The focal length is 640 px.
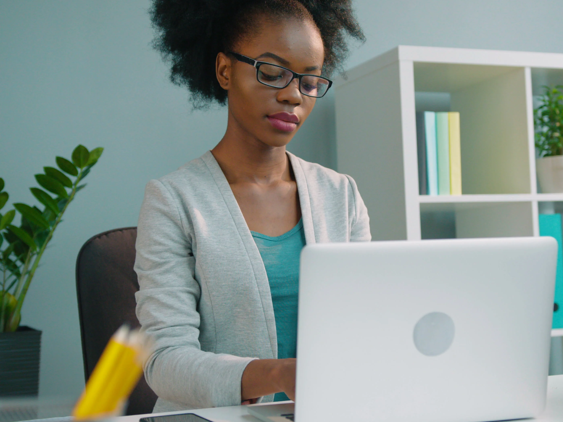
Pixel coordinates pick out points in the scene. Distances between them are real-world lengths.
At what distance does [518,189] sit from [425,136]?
361 millimetres

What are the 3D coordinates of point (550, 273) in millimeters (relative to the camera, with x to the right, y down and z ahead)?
(313, 72, 741)

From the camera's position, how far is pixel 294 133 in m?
1.26

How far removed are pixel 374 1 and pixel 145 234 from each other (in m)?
1.39

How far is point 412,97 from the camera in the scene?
5.83 feet

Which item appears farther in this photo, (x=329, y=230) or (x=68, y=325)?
(x=68, y=325)

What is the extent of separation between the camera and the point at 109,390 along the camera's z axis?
0.99ft

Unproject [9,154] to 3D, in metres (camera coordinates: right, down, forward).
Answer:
(-0.75, -0.16, 1.79)

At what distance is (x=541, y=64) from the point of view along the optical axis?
1.89 meters

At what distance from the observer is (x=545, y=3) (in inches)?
93.3

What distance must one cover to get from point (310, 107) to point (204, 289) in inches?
15.8

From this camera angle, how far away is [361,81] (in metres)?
1.98

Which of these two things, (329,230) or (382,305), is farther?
(329,230)

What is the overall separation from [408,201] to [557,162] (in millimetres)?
563

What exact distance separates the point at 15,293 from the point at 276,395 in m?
0.77

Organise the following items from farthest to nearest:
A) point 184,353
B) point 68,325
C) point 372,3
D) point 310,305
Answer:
point 372,3 → point 68,325 → point 184,353 → point 310,305

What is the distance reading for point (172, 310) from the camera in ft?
3.58

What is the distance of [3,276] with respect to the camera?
1.73 metres

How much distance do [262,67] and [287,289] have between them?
42 centimetres

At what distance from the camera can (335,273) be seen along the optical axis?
646mm

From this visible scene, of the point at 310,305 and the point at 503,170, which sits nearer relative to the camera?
the point at 310,305

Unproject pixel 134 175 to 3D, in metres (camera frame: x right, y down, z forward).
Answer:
(-0.43, -0.10, 1.91)

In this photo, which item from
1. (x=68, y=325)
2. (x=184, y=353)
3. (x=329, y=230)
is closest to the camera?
(x=184, y=353)
